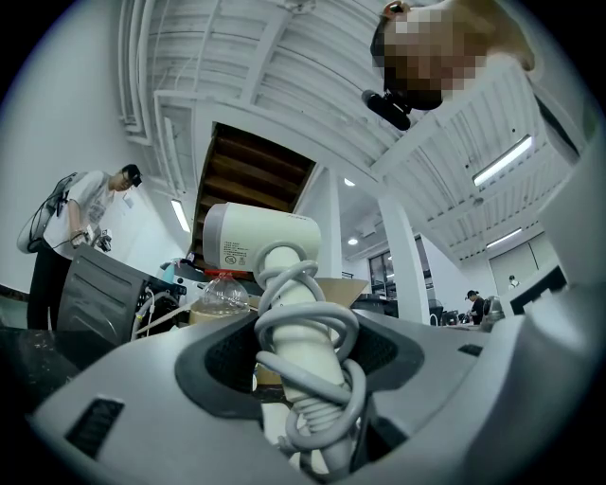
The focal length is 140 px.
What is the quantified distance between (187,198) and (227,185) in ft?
4.83

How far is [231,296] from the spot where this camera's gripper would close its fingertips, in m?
0.60

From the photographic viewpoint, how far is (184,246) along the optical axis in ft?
11.07

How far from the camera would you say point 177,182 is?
5.959 feet

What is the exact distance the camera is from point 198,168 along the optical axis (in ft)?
5.20

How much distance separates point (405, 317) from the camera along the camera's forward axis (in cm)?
105.7

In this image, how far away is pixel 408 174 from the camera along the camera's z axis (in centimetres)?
167.1

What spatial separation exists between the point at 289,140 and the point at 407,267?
1760mm

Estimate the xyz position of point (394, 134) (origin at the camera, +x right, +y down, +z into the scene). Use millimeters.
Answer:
(1077, -1262, 1257)

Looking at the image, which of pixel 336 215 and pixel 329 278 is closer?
pixel 329 278

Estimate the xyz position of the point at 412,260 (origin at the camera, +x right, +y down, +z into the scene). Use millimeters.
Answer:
(1087, 183, 1200)

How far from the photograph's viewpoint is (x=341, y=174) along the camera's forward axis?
1614mm

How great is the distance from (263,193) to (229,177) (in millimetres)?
492

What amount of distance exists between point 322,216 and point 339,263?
54.1 cm

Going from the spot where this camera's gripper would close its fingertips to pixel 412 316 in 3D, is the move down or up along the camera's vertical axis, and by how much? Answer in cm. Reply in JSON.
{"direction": "down", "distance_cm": 61.2}

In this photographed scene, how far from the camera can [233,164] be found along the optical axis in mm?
1517

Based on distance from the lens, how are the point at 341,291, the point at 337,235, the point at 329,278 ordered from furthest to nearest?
1. the point at 337,235
2. the point at 329,278
3. the point at 341,291

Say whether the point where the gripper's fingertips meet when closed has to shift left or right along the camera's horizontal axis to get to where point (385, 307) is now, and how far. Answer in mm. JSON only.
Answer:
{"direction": "right", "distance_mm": 848}

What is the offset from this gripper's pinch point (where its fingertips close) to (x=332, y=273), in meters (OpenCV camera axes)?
(0.207, 0.161, 0.856)

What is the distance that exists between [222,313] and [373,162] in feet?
7.11

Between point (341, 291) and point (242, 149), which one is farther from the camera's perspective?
point (242, 149)

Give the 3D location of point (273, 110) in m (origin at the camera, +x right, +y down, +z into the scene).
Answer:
(-0.303, -1.410, 1.192)

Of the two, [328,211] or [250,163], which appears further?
[250,163]

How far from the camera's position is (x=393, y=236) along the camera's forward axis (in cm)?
149.2

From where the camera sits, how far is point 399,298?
3.903 ft

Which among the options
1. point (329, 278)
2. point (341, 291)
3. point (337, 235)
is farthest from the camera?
point (337, 235)

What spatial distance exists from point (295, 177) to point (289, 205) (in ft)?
1.27
